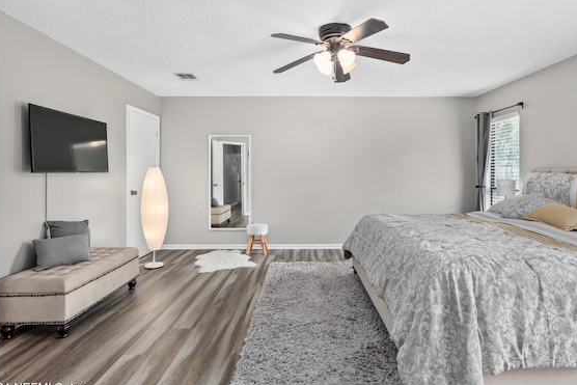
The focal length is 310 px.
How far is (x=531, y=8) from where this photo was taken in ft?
7.86

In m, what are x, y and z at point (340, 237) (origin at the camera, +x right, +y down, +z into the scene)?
(0.92, 0.77, 5.38)

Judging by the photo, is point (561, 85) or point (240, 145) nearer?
point (561, 85)

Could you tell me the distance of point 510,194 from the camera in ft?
13.4

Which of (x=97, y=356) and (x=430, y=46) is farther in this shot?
(x=430, y=46)

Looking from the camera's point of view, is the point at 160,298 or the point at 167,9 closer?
the point at 167,9

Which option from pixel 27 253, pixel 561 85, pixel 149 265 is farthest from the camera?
pixel 149 265

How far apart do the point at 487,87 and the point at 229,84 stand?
3934 mm

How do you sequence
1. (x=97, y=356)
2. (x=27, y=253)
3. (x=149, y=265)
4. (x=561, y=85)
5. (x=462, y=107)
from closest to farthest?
1. (x=97, y=356)
2. (x=27, y=253)
3. (x=561, y=85)
4. (x=149, y=265)
5. (x=462, y=107)

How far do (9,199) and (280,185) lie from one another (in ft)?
11.4

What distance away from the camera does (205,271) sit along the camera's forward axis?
419cm

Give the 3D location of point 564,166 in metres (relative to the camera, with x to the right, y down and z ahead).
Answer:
(3.21, -0.30, 3.47)

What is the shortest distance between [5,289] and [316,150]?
13.6 feet

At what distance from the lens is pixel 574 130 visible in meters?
3.31

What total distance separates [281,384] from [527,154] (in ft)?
14.0

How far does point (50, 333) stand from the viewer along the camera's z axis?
8.63ft

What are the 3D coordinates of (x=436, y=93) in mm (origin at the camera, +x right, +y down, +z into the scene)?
(2466, -1641, 5042)

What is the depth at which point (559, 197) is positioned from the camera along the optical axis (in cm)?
315

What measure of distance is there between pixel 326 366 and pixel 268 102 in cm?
430

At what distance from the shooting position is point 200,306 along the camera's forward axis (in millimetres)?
3084

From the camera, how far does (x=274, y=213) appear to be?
543 cm

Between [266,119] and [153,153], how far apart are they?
192cm

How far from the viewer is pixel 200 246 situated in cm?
550
